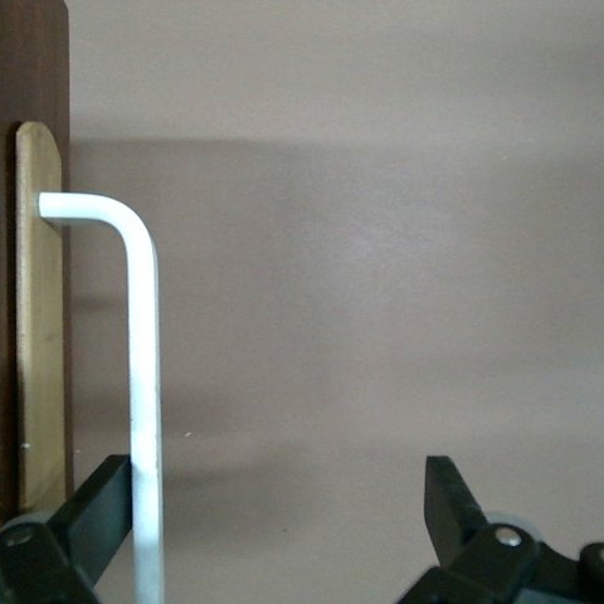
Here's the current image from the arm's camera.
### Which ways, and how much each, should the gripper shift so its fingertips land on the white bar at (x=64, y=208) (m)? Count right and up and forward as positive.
-0.060, 0.092, -0.018

